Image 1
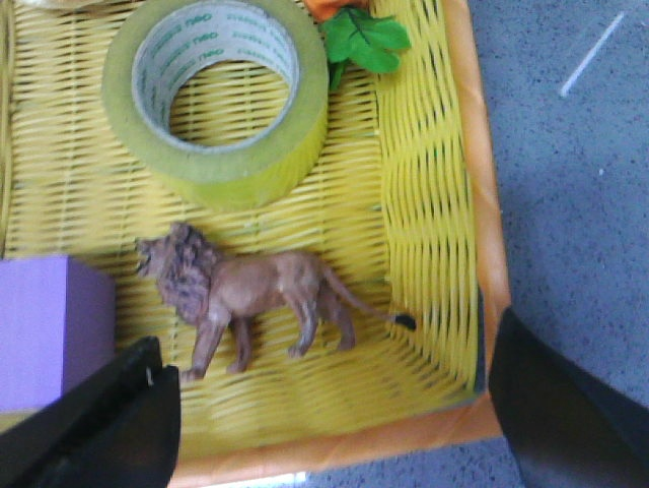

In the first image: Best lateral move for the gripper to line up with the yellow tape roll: left.
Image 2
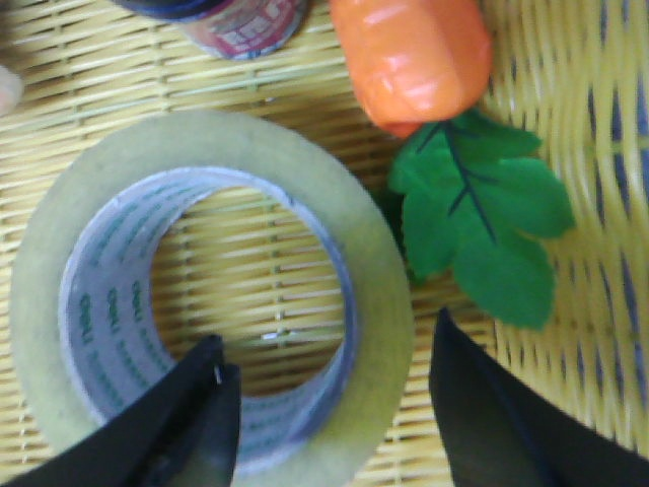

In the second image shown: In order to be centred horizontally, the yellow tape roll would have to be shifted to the right.
